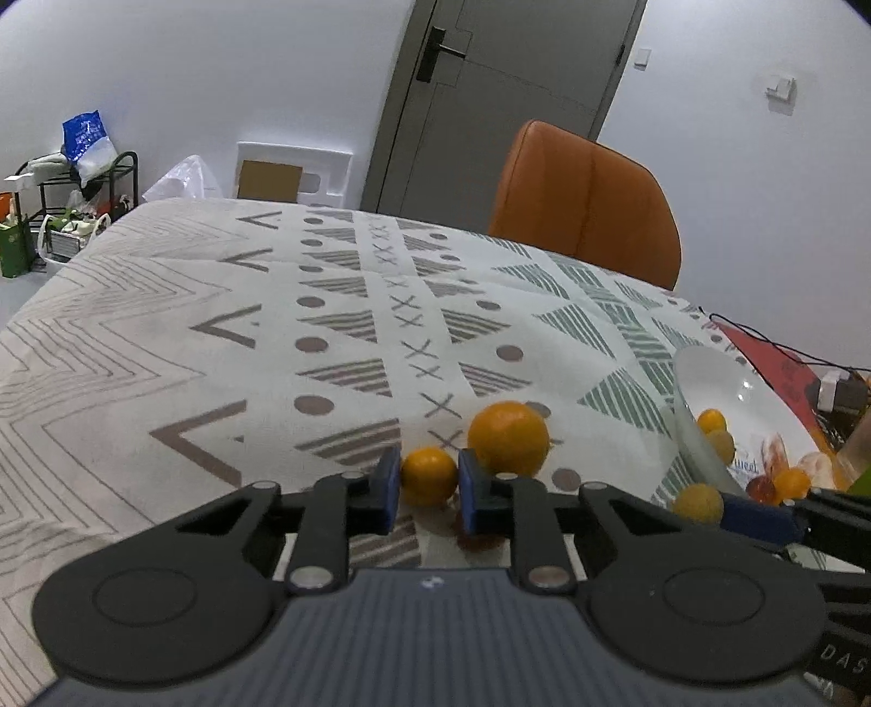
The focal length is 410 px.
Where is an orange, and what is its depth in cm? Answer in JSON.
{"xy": [509, 438], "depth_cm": 16.7}
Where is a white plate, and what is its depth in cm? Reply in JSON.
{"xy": [709, 379], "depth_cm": 29.1}
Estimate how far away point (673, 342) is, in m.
0.37
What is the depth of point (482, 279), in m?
0.34
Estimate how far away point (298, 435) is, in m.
0.17
